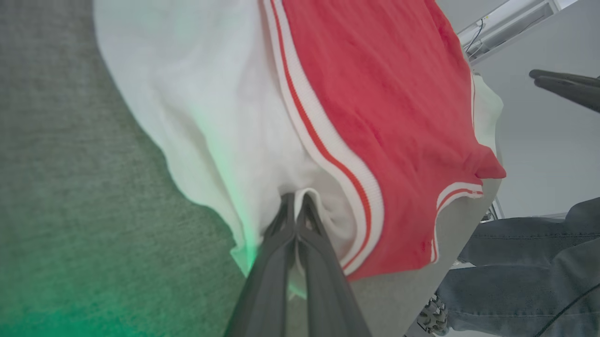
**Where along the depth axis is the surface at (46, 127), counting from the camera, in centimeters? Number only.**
5.6

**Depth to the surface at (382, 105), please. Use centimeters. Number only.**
14.4

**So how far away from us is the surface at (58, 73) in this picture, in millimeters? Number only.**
56

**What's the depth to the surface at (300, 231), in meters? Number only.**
0.075

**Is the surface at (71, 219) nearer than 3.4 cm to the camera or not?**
no

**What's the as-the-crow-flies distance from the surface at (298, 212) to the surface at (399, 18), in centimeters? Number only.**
18.2

